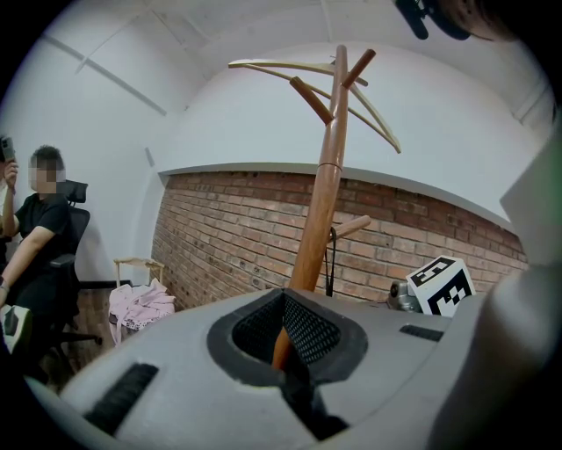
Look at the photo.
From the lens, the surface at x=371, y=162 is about 41.5 cm away.
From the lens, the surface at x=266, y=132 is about 60.3 cm away.
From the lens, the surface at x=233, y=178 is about 81.8 cm away.
